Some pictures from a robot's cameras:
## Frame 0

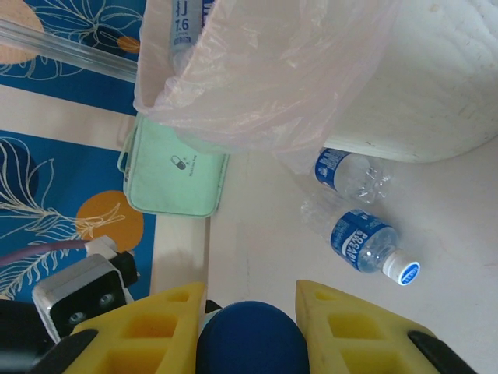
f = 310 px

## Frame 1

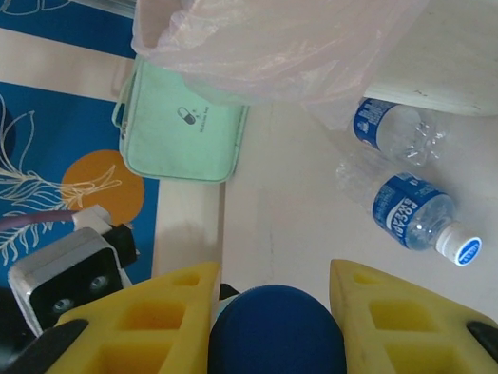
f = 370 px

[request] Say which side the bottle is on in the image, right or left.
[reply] Right
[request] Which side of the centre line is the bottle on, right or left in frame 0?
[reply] Right
